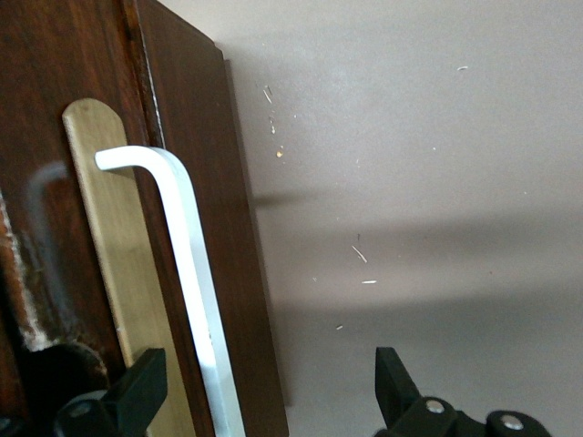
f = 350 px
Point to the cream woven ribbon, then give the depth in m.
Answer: no cream woven ribbon in view
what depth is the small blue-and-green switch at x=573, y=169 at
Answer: not visible
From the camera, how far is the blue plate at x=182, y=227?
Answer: not in the image
Give the pixel coordinates of a white bar.
Answer: x=187, y=264
